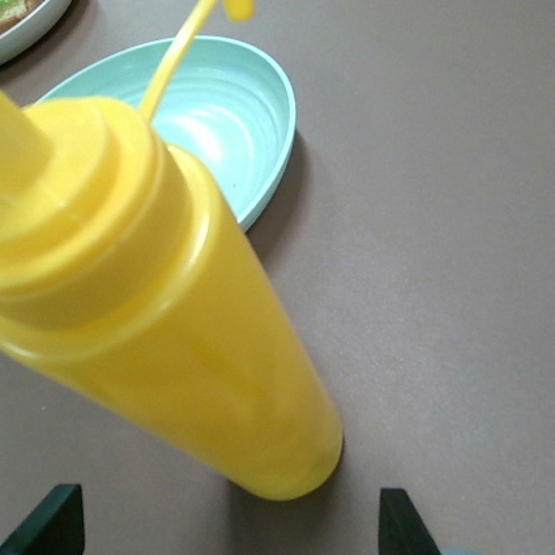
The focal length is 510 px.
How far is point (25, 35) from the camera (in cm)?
40.4
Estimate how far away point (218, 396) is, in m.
0.101
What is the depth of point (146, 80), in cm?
33.2
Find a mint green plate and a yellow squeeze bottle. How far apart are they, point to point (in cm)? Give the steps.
Mint green plate: at (227, 110), depth ≈ 30.3 cm
Yellow squeeze bottle: at (99, 251), depth ≈ 6.7 cm
Offset across the image ≈ 11.5 cm
Depth offset = 30.3 − 6.7 = 23.6 cm
Distance = √(offset across the image² + depth offset²) = √(11.5² + 23.6²) = 26.3 cm
